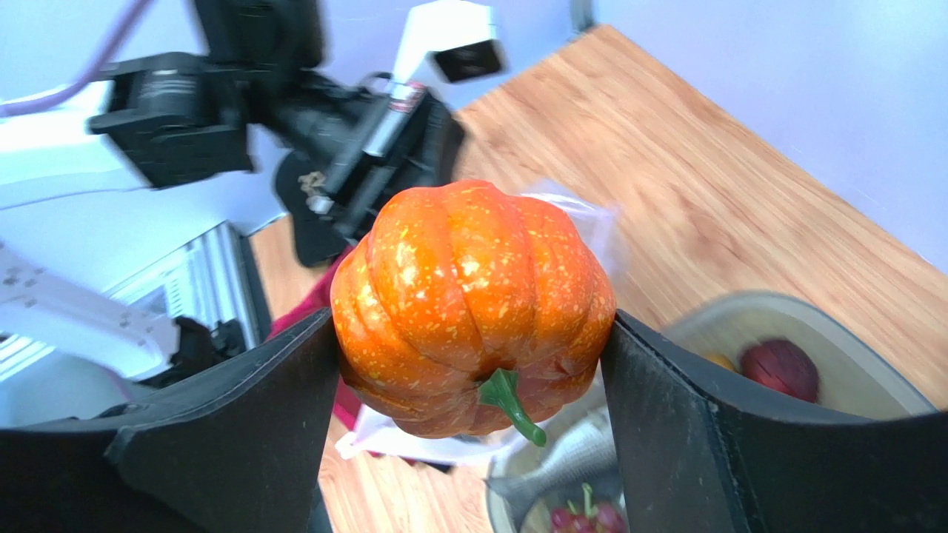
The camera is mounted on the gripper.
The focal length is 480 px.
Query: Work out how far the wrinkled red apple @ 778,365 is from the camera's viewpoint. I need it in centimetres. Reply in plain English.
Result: The estimated depth of the wrinkled red apple @ 778,365 from the camera is 43 centimetres.
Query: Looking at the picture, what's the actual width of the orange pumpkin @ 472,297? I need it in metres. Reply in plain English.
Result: To grasp the orange pumpkin @ 472,297, the gripper must open about 0.08 metres.
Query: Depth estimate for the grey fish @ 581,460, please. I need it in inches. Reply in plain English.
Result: Seen from the camera, the grey fish @ 581,460 lies at a depth of 18 inches.
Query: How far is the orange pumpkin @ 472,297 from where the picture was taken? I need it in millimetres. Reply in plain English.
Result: In this image, the depth of the orange pumpkin @ 472,297 is roughly 114 millimetres.
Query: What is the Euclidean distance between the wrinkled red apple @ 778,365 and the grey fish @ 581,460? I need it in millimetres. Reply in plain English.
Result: A string stretched from the wrinkled red apple @ 778,365 to the grey fish @ 581,460 would measure 202 millimetres.
